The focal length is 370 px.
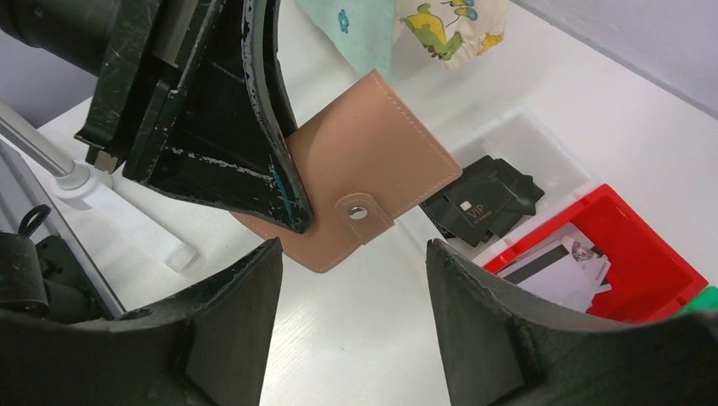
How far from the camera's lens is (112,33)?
118mm

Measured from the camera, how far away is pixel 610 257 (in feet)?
1.272

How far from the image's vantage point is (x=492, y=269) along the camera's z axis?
1.104 ft

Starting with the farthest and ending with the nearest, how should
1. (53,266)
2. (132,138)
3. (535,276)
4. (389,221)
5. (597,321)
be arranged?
(53,266)
(535,276)
(389,221)
(132,138)
(597,321)

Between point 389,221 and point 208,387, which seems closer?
point 208,387

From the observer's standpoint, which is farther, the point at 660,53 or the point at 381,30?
the point at 660,53

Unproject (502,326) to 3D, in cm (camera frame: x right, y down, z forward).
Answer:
(2.8, 2.4, 7.1)

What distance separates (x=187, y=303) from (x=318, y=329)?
0.320 m

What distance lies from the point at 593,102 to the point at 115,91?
56.7 centimetres

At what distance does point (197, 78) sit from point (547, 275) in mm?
375

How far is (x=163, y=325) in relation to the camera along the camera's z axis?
0.062 m

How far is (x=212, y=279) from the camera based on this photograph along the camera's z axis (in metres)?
0.100

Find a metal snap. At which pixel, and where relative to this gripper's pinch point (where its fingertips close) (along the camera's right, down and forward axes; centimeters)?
(358,212), offset (0.2, -1.2, 4.0)

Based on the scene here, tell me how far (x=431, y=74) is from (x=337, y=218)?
1.324 ft

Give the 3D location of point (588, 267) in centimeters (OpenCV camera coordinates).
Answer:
(24.5, 6.7, 38.5)

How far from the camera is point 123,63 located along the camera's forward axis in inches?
4.83

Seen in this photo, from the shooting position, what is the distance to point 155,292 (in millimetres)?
402

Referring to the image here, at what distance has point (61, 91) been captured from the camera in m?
0.520
